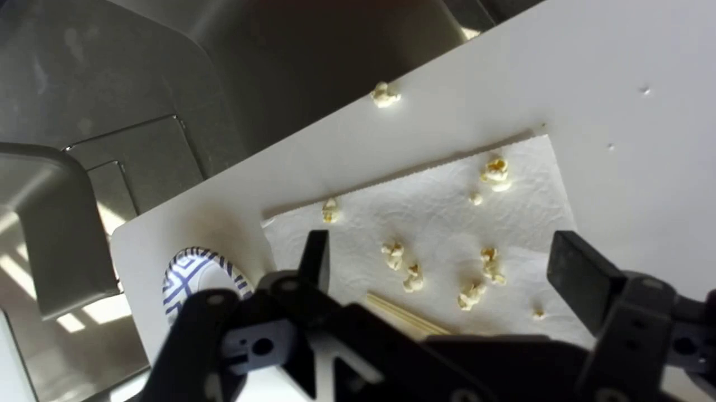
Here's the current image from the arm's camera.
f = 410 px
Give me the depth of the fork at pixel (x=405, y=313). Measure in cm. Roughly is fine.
around 36 cm
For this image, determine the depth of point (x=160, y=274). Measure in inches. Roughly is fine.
around 21 in
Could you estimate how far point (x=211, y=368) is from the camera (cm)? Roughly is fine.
around 8 cm
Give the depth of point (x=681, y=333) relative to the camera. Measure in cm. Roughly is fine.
around 11 cm
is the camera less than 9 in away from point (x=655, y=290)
yep
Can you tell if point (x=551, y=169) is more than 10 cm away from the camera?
yep
